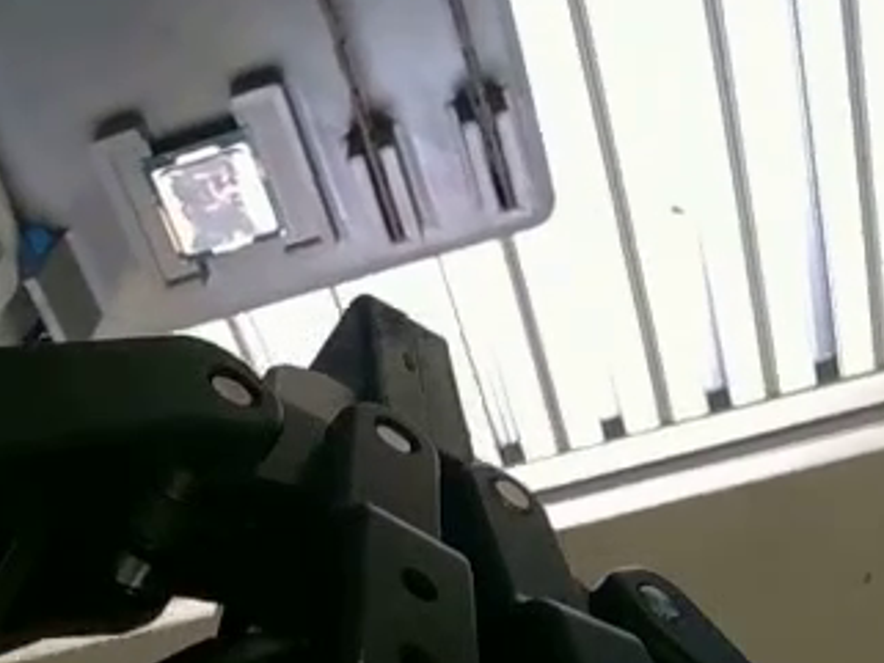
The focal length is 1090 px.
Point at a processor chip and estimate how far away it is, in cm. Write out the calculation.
Location: (213, 188)
Opposite edges: (198, 146), (233, 251)
Size in the image = sqrt((233 - 198)**2 + (251 - 146)**2) = 111 px
True size ~ 3.5 cm
Depth = focal length * true size / size in the image = 1090 * 3.5 / 111 = 34.4 cm
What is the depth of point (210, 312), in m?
0.38
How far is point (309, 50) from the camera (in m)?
0.33
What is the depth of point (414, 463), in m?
0.12
